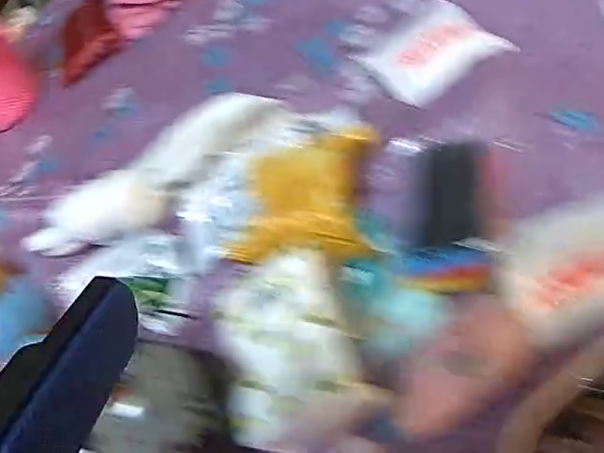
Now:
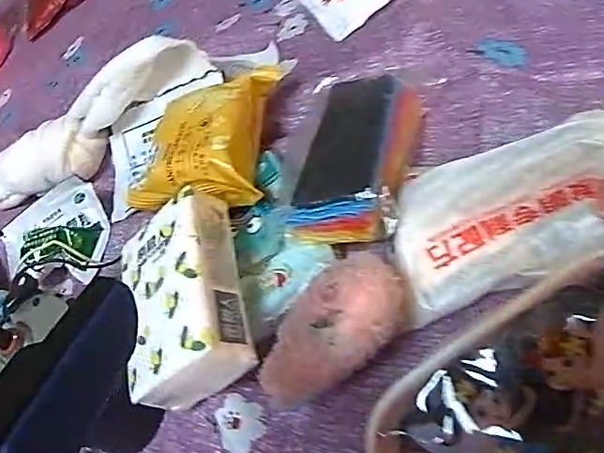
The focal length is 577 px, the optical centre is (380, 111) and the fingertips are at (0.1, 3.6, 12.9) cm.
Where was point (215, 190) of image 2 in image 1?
[328, 244]
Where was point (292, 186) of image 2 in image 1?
[397, 239]
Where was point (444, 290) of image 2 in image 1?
[553, 326]
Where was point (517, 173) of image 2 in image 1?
out of view
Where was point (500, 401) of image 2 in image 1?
out of view
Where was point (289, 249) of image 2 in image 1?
[402, 296]
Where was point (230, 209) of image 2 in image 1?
[342, 261]
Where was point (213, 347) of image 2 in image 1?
[349, 388]
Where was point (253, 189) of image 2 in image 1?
[366, 243]
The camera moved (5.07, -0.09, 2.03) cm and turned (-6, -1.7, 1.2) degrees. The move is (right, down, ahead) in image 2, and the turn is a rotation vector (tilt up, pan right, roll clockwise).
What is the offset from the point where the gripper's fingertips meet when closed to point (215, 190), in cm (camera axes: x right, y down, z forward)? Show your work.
In image 1: (328, 244)
Lens distortion: small
Corrected for the turn = (328, 244) rotated by (6, 1.7, -1.2) degrees = (348, 182)
Parallax in x = 348 − 215 = 133 px
Pixels from centre = 348 − 380 = -32 px
Depth = (focal length × move right − pixels from centre × move ahead) / parallax = (577 × 5.07 − (-32) × 2.03) / 133 = (2925.39 − (-64.96)) / 133 = 2990.35 / 133 = 22.5 cm
Right of the camera ≈ -6.7 cm
Down from the camera ≈ 3.2 cm
Offset = (right, down, depth) − fingertips = (-6.7, 3.2, 22.5) − (0.1, 3.6, 12.9) = (-6.8, -0.4, 9.6) cm
Is that point where the fingertips would close? no
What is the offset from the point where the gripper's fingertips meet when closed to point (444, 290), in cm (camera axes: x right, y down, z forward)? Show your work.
In image 1: (553, 326)
Lens distortion: too large to triangulate
Depth ≈ 18.4 cm
Right of the camera ≈ 2.1 cm
Down from the camera ≈ 5.9 cm
Offset = (right, down, depth) − fingertips = (2.1, 5.9, 18.4) − (0.1, 3.6, 12.9) = (2.0, 2.3, 5.5) cm
Is that point where the fingertips would close? no
